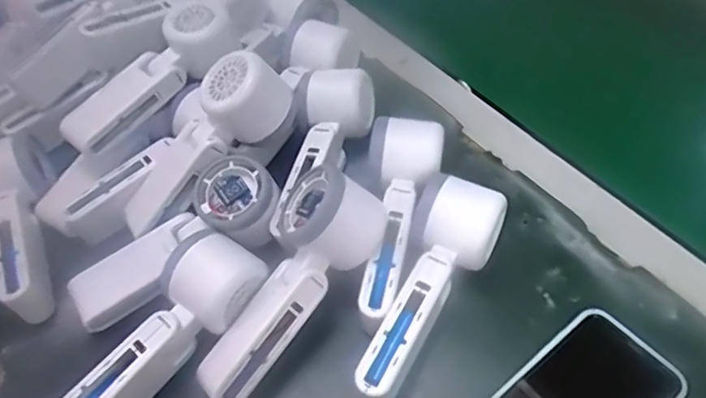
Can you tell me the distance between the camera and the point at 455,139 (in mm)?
487

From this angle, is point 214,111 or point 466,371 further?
point 214,111

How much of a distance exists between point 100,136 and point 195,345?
0.177m

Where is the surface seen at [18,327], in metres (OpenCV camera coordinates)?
(-0.238, 0.091, 0.404)

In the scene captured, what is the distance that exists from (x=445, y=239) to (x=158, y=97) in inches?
10.06

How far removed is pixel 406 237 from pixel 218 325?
139mm

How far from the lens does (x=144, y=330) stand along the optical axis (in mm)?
365

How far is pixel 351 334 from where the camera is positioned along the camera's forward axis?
39.6 centimetres

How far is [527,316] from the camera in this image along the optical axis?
1.289 feet

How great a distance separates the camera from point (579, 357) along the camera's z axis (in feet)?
1.533

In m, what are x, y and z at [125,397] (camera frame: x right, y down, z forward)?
(-0.142, 0.124, 0.354)

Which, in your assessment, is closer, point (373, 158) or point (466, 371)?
point (466, 371)

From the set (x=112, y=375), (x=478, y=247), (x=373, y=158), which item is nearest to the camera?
(x=112, y=375)

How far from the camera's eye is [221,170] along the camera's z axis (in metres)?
0.420

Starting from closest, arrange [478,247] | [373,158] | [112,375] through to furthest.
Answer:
[112,375] → [478,247] → [373,158]

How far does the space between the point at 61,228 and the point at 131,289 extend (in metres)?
0.090

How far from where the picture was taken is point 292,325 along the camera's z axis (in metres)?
0.367

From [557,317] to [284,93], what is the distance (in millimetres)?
262

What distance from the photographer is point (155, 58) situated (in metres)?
0.470

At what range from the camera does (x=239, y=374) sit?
35.3 cm

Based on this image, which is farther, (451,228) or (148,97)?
(148,97)

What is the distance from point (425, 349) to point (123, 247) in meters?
0.231

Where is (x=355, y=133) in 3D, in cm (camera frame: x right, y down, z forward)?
(0.2, -5.5, 47.6)
